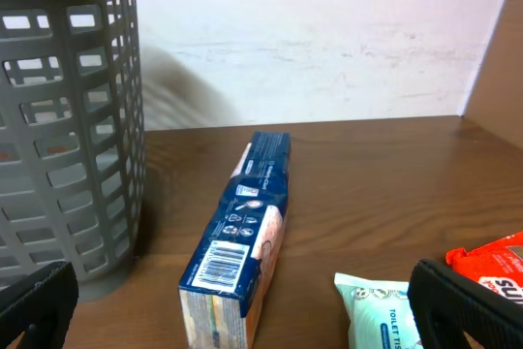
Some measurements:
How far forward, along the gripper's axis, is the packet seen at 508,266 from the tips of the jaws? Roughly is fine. About 0.14 m.
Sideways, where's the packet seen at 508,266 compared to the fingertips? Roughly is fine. Right 0.23 m.
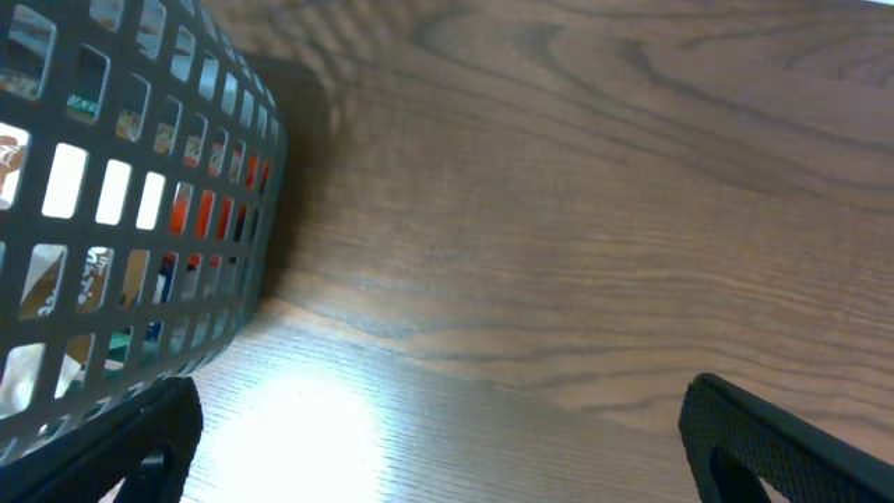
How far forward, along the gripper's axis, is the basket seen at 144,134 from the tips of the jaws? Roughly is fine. About 0.12 m.
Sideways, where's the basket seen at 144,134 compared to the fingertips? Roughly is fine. Left 0.13 m.
